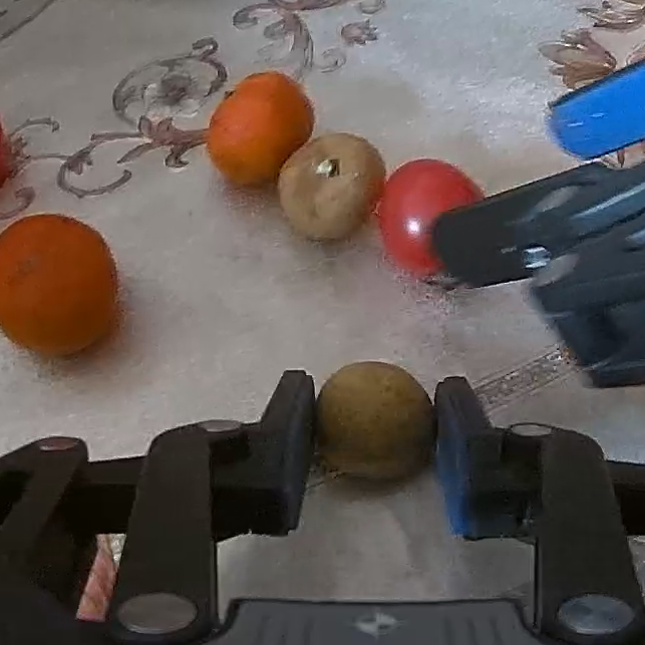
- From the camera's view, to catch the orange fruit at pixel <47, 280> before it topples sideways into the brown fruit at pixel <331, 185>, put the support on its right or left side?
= right
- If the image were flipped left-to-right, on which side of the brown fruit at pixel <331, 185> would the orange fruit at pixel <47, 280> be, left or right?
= right
